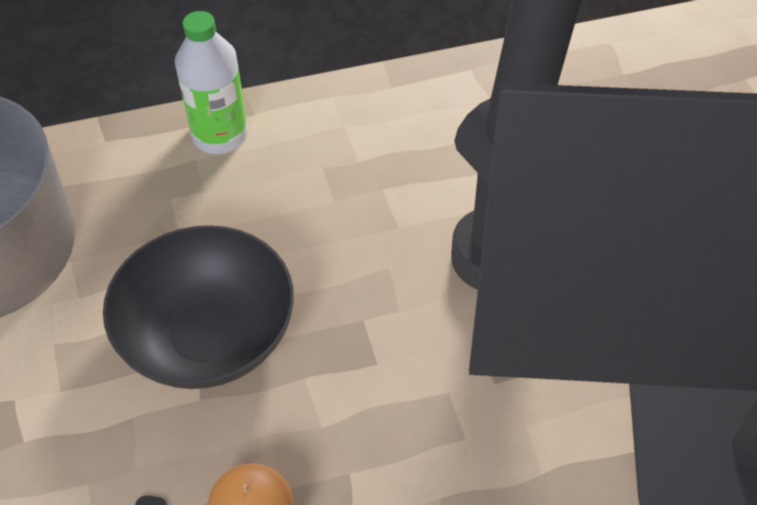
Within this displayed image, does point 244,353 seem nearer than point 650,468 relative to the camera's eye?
No

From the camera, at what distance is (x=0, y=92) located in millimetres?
2446

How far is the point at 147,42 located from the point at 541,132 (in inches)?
81.16

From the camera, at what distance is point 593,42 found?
1236mm

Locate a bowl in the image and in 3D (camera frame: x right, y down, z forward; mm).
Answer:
(199, 306), at (-171, 52, 1017)

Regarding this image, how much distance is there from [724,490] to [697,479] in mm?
23

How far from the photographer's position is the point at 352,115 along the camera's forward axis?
117.1 cm

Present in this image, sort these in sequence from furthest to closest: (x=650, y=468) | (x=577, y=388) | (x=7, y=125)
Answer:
(x=7, y=125), (x=577, y=388), (x=650, y=468)

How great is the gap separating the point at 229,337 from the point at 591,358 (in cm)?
34.7

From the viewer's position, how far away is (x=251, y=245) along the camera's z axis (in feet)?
3.310

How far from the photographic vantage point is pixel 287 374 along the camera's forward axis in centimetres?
97.7

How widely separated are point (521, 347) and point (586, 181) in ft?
0.657

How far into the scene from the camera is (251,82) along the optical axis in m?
2.457

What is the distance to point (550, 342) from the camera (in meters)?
0.816

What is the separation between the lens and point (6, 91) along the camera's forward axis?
244.7 centimetres

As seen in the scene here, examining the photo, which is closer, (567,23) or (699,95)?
(699,95)

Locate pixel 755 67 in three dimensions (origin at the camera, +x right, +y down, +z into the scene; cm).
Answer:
(42.8, -21.0, 120.9)

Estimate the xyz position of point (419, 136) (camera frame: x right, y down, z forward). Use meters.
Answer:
(0.044, -0.125, 1.151)
